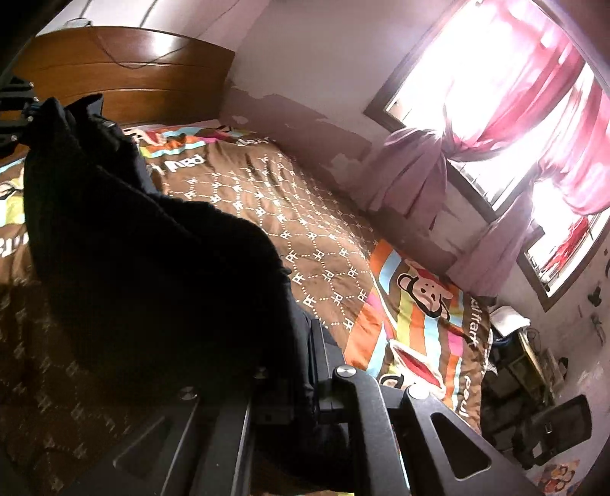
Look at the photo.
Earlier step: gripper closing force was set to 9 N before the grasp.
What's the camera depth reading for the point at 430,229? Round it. 107cm
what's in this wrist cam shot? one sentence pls A gripper is holding up a dark piece of fabric over a bed with a patterned cover, with a curtained window on the right.
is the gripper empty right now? No, there's dark fabric held up at the gripper.
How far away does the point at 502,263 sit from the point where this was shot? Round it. 92cm
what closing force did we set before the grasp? 9 N
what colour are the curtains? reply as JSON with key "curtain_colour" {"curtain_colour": "pink"}
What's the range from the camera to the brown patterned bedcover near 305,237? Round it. 66cm
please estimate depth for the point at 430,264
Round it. 116cm
